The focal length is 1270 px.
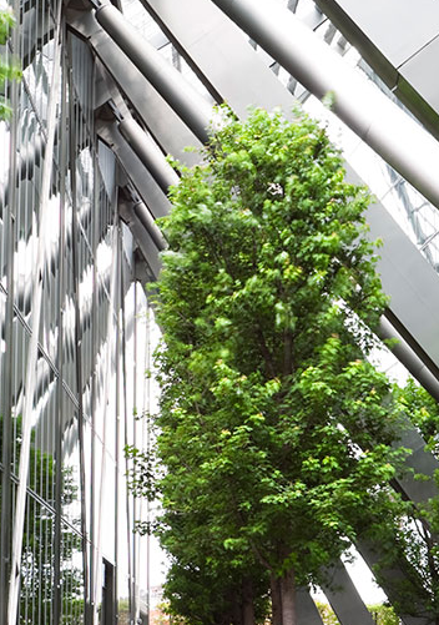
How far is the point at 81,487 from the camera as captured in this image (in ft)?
119

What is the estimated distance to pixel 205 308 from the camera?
62.2 feet

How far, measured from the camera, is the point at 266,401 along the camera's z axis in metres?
17.2

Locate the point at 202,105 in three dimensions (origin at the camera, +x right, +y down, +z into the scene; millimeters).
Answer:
(-343, -4158, 25382)

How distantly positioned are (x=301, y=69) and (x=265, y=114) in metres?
0.93

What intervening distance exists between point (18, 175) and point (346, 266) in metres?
8.49

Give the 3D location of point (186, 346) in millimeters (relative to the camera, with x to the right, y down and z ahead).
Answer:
(-497, 504, 19346)

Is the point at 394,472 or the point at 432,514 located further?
the point at 432,514

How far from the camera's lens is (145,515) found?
56830 millimetres

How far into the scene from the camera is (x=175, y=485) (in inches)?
753

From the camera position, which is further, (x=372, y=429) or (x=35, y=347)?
(x=35, y=347)

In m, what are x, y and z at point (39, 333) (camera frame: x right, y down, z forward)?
(-3.88, 0.45, 27.72)

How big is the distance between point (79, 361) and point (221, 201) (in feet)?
58.8

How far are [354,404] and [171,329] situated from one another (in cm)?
368

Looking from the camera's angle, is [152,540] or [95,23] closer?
[95,23]

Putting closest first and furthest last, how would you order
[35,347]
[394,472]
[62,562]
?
[394,472]
[35,347]
[62,562]

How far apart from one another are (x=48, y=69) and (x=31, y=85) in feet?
8.73

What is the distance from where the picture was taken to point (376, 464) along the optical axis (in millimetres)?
16945

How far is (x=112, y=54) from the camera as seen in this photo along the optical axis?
3171cm

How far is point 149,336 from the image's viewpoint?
5830 centimetres

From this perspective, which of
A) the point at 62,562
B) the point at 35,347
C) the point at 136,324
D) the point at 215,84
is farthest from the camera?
the point at 136,324

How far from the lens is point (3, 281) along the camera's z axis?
2318cm

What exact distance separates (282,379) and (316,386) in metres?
1.43
